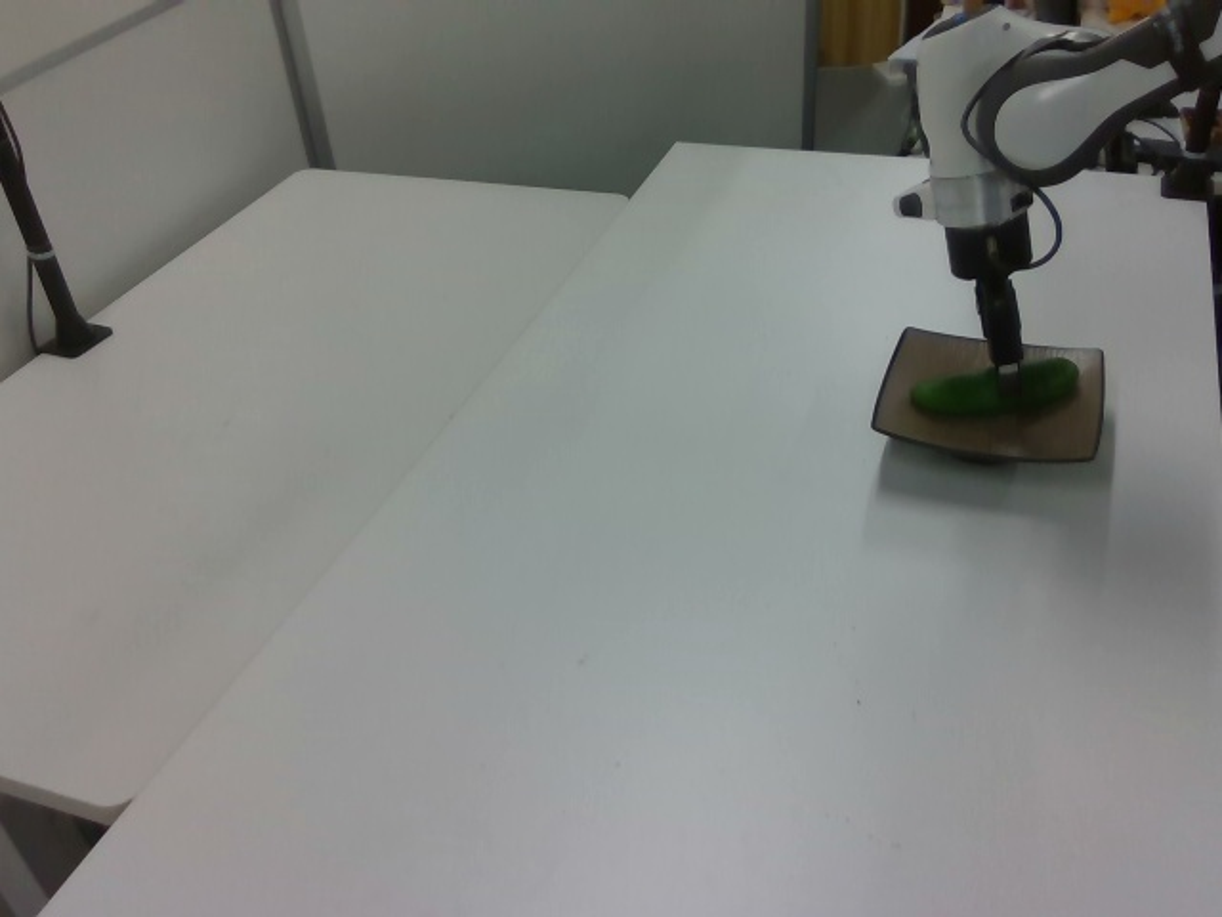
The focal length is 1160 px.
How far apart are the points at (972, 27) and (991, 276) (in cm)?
22.3
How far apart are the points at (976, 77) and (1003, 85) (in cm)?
8.5
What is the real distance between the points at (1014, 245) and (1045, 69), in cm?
20.5
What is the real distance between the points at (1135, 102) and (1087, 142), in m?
0.043
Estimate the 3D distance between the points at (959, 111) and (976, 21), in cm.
7.4
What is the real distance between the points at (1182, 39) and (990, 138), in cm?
15.1
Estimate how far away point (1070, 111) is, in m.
0.894
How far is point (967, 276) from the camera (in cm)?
109.8
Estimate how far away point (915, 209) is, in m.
1.121
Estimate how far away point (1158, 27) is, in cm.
85.3
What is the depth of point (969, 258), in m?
1.087
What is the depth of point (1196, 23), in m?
0.840
